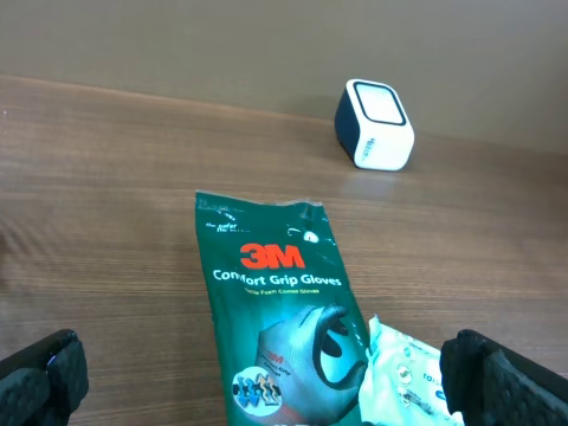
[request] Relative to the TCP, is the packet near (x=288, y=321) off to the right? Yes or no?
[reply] Yes
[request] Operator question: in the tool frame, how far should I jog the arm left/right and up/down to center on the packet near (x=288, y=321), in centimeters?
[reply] Aligning the claw with the packet near (x=288, y=321) in the gripper's frame takes 1.4cm to the right and 12.5cm down.
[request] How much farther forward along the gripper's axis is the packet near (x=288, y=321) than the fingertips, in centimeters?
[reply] The axial distance from the jaws to the packet near (x=288, y=321) is 15.1cm.
